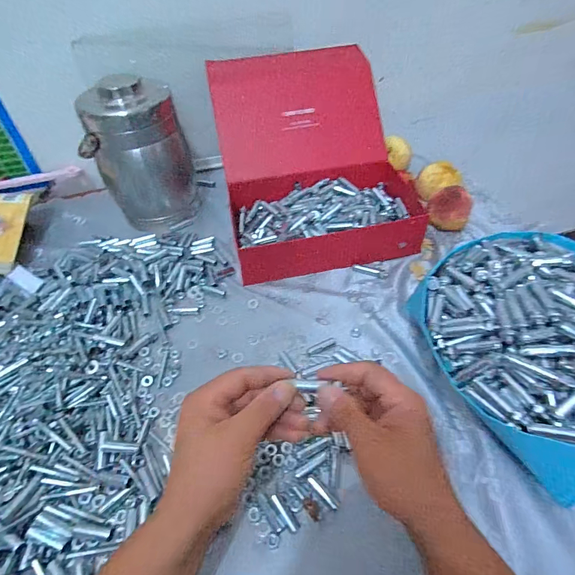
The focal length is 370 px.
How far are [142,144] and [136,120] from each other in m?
0.037

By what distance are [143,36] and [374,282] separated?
635 mm

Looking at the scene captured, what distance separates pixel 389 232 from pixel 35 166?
71.6 cm

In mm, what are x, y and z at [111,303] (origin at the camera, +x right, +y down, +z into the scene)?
(-260, 24, 540)

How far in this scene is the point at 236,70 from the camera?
25.33 inches

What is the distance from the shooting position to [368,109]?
67.2cm

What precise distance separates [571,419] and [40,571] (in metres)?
0.496

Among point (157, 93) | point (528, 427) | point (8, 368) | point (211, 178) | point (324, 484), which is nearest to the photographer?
point (528, 427)

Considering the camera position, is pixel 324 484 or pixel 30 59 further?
pixel 30 59

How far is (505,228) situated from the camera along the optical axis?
65.9 cm

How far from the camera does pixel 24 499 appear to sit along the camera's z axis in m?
0.367

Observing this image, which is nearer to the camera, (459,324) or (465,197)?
(459,324)

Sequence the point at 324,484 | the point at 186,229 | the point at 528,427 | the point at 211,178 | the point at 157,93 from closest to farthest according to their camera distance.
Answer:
the point at 528,427
the point at 324,484
the point at 157,93
the point at 186,229
the point at 211,178

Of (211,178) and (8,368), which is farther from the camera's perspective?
(211,178)

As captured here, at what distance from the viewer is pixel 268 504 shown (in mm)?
372

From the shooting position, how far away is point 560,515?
13.85 inches

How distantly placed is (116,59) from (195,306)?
51.5cm

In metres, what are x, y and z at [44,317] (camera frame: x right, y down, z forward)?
(-0.324, 0.040, 0.486)

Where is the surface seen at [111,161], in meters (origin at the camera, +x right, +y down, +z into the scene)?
(-0.287, -0.205, 0.594)

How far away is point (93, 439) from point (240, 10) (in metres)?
0.810

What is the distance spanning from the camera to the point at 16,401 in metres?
0.425

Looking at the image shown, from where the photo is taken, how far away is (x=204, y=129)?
0.828 metres

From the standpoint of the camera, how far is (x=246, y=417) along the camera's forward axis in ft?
0.921
